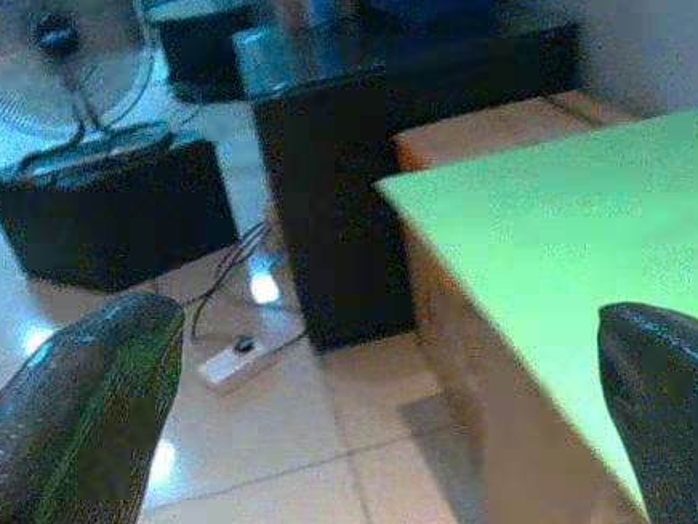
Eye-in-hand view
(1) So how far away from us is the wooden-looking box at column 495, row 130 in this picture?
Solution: 35.2 in.
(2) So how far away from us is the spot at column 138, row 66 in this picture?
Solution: 52.4 in.
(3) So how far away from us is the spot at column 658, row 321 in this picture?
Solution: 3.4 in.
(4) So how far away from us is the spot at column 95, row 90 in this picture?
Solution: 52.0 in.
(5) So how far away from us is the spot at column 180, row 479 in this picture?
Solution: 37.5 in.
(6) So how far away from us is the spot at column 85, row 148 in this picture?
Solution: 55.1 in.
